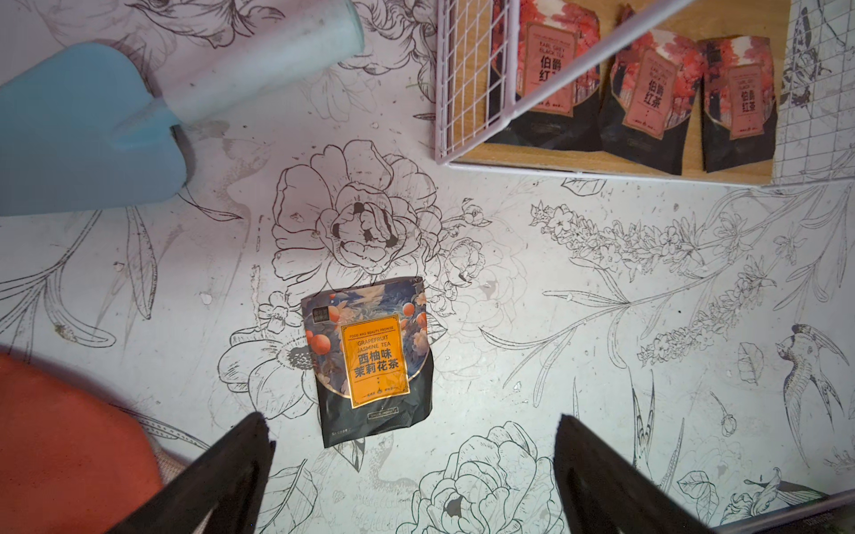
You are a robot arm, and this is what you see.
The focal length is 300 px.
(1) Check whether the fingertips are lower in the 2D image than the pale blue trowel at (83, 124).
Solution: Yes.
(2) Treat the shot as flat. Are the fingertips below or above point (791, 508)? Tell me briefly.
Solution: The fingertips appear above point (791, 508) in the shot.
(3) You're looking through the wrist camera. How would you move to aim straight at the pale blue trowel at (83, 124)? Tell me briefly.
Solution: Go 6.4 inches left and 3.1 inches up.
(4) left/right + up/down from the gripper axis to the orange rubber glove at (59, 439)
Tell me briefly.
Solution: I'd say 7.2 inches left and 2.3 inches down.
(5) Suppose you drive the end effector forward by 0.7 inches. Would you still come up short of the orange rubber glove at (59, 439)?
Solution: Yes
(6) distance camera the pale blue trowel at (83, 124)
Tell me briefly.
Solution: The pale blue trowel at (83, 124) sits about 5.8 inches away.
